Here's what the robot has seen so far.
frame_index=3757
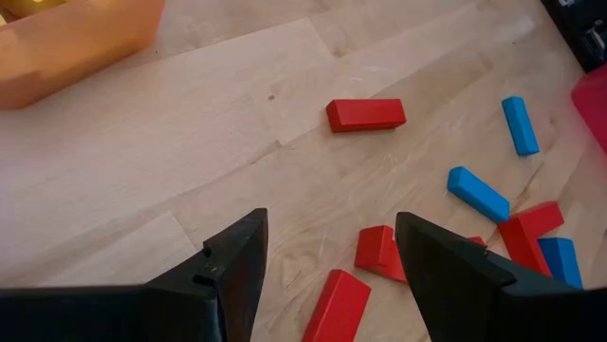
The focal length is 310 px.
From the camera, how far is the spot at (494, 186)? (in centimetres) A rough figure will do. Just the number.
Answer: 35
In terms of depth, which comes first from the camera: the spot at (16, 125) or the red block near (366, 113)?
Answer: spot at (16, 125)
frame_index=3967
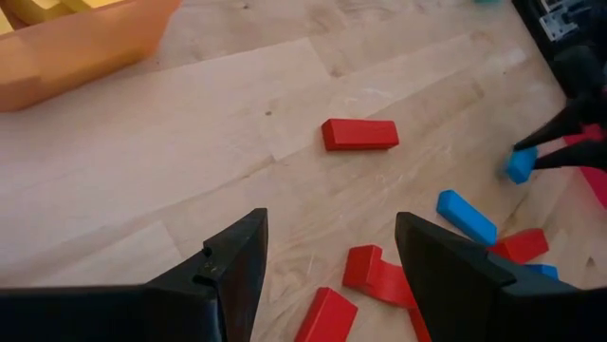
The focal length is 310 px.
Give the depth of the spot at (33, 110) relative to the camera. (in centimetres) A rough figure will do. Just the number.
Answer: 18
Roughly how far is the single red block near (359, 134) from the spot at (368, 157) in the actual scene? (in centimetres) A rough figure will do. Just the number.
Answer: 3
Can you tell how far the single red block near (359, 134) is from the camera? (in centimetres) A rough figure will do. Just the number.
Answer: 27
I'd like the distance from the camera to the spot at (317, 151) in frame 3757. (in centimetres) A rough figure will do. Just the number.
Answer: 25
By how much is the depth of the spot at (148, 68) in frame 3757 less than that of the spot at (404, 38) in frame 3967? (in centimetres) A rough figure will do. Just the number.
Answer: 17
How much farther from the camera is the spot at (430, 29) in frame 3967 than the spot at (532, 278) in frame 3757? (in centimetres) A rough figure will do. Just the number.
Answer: 36
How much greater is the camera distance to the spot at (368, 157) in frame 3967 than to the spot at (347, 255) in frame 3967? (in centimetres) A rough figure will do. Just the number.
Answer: 4
